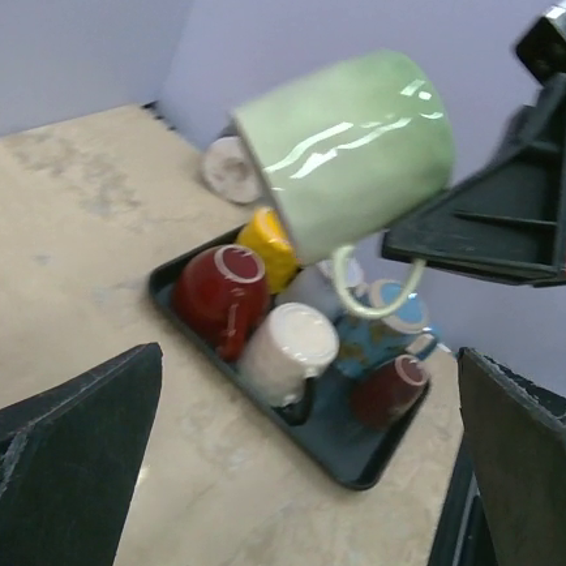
Scanning the image like a line of English text, which would you come to first, the dark red mug at <221, 291> or the pale green ceramic mug at <348, 144>?
A. the pale green ceramic mug
B. the dark red mug
=> B. the dark red mug
Looking at the front of a transparency of this image, is the pale green ceramic mug at <348, 144> on the left or right of the dark red mug at <221, 291>?
A. left
B. right
=> B. right
